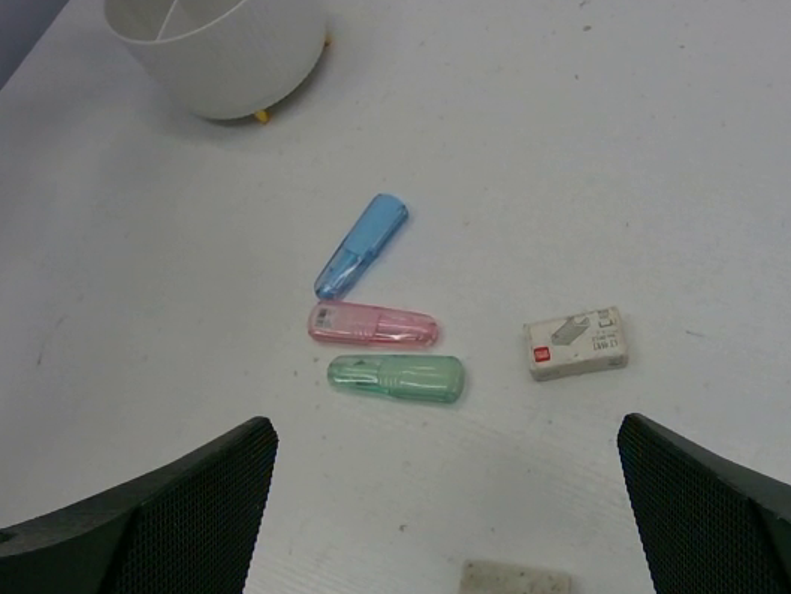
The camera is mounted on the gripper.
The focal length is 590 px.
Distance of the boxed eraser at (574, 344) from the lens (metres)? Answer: It's roughly 0.325 metres from the lens.
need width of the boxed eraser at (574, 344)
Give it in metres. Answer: About 0.033 metres.
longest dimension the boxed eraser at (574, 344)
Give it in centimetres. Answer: I'd put the boxed eraser at (574, 344) at 5.3 centimetres.
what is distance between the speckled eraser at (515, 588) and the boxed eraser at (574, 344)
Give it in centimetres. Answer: Approximately 13.1 centimetres.
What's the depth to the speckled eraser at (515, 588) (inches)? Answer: It's 11.4 inches away.
